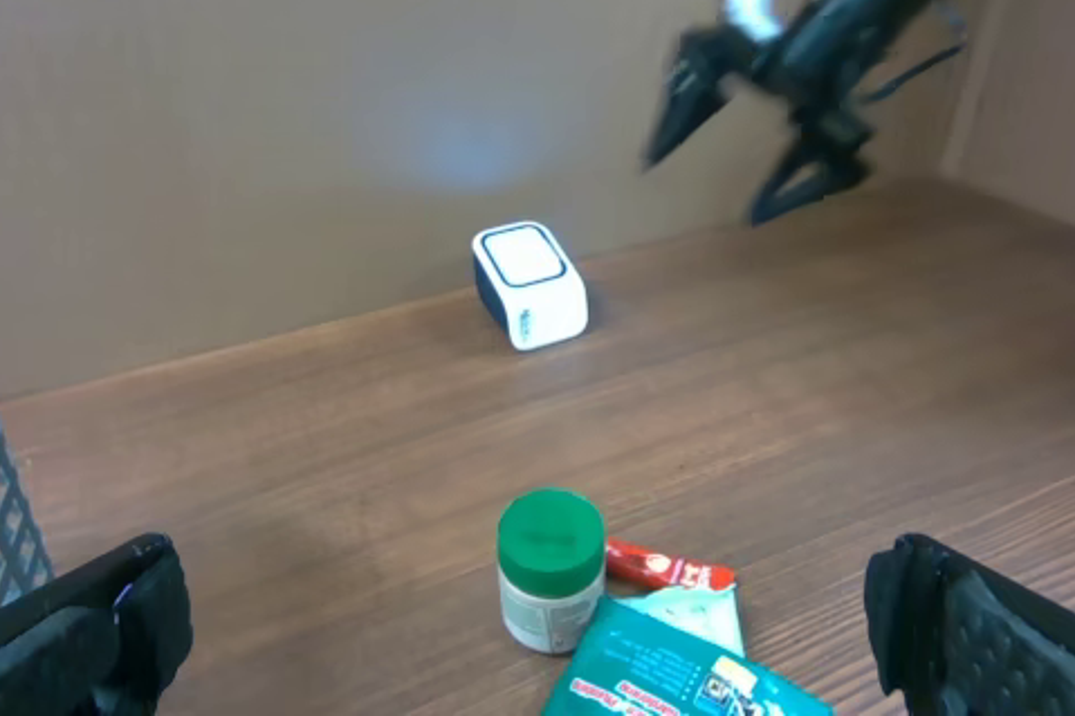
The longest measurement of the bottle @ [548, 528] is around 3.8 in.
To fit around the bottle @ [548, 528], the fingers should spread 2.4 in.
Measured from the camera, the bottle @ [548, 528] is 17.1 in away.
